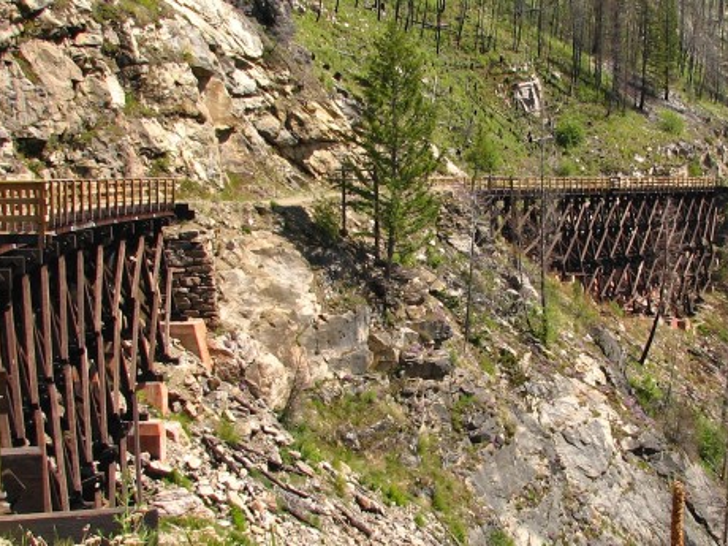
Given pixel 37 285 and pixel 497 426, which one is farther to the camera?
pixel 497 426

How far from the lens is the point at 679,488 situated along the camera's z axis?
13698 mm

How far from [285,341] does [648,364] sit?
72.6 ft

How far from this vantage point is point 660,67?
73.5 m

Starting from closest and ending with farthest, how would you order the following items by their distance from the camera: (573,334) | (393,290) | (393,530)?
(393,530), (393,290), (573,334)

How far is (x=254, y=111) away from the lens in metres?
31.3

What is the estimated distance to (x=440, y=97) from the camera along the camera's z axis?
5699cm

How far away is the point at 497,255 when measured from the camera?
33707mm

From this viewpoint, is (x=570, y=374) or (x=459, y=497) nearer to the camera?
(x=459, y=497)

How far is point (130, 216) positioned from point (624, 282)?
3369cm

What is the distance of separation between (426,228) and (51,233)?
66.8 ft

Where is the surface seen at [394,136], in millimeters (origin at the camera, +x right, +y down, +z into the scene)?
(978, -4326, 26697)

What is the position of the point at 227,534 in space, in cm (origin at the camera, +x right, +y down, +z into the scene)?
(-198, 378, 1210)

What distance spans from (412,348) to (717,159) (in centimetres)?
5295

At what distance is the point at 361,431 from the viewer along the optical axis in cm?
2172

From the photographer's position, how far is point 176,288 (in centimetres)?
2063

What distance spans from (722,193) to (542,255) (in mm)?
26099

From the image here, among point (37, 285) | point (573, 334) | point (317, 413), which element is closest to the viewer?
point (37, 285)

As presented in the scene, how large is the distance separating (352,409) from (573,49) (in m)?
60.5

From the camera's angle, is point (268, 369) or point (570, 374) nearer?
point (268, 369)

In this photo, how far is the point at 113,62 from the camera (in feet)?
87.0

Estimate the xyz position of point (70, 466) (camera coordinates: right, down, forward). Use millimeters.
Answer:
(-4325, 2844, 12276)

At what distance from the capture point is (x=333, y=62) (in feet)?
140
